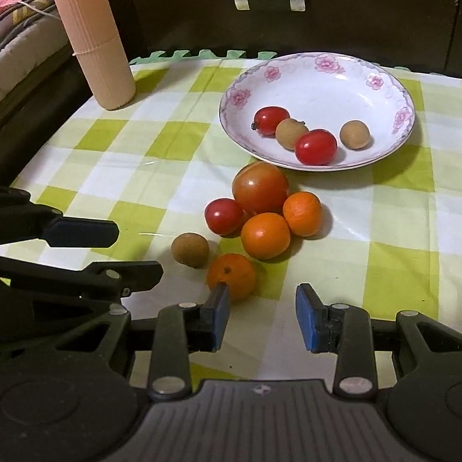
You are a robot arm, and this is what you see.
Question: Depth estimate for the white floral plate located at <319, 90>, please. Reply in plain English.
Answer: From the viewpoint of this photo, the white floral plate located at <319, 90> is 328 mm away.

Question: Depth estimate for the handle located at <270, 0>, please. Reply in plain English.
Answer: From the viewpoint of this photo, the handle located at <270, 0> is 324 mm away.

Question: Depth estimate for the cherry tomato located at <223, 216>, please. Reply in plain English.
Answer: From the viewpoint of this photo, the cherry tomato located at <223, 216> is 237 mm away.

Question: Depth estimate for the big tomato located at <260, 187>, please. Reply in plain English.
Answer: From the viewpoint of this photo, the big tomato located at <260, 187> is 228 mm away.

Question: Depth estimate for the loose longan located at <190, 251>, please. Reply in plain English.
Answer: From the viewpoint of this photo, the loose longan located at <190, 251> is 225 mm away.

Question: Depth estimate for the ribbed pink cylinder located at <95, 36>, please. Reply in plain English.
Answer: From the viewpoint of this photo, the ribbed pink cylinder located at <95, 36> is 282 mm away.

